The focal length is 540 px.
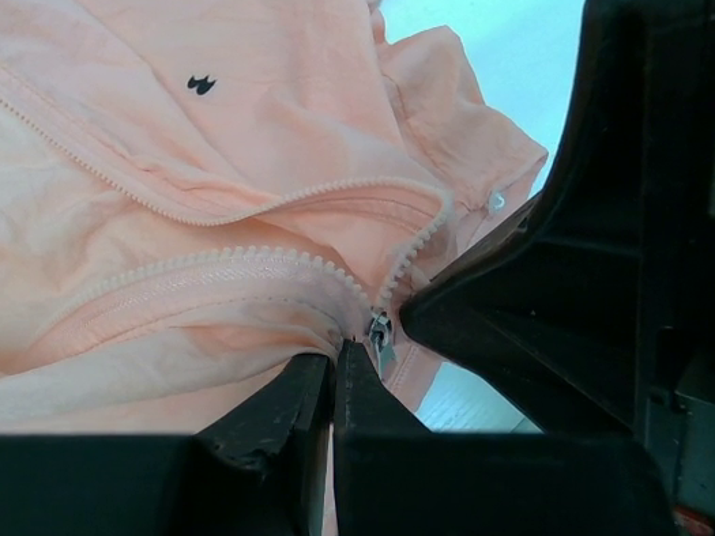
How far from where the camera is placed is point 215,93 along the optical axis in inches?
12.11

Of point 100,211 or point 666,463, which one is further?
point 100,211

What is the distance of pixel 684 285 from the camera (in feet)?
0.237

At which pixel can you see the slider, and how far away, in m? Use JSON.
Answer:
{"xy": [379, 331], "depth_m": 0.156}

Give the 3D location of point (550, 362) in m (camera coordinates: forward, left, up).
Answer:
(0.114, -0.042, -0.020)

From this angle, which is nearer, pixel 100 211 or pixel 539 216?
pixel 539 216

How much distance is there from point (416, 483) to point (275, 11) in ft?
1.116

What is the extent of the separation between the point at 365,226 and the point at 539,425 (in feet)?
0.394

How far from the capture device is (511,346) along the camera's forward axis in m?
0.133

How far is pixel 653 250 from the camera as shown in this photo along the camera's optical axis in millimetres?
72

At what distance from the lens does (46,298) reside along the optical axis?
259mm

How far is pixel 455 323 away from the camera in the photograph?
143 mm

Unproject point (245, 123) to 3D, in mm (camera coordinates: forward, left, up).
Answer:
(305, 63, 81)

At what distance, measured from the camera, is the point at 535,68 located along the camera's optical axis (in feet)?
1.385

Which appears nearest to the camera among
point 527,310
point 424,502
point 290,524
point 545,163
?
point 424,502

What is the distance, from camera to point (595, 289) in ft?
0.335

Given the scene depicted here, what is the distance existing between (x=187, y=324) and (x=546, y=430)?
0.092m

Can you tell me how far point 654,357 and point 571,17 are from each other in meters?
0.452
